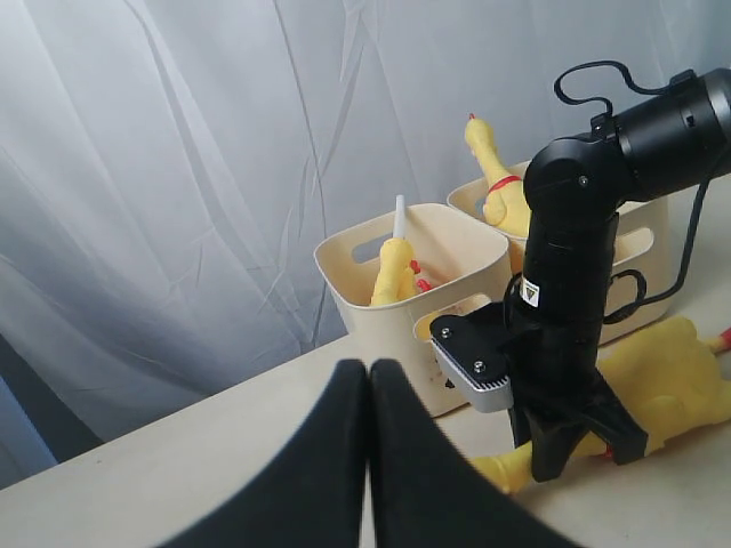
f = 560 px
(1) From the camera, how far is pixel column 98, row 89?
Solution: Close to 73.3 centimeters.
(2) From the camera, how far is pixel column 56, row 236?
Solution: Close to 79.6 centimeters.
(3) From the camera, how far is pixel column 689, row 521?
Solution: Close to 40.2 centimeters.
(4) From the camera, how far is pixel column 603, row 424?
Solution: Close to 36.5 centimeters.
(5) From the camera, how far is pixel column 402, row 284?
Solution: Close to 63.8 centimeters.
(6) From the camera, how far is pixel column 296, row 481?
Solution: Close to 7.2 centimeters.
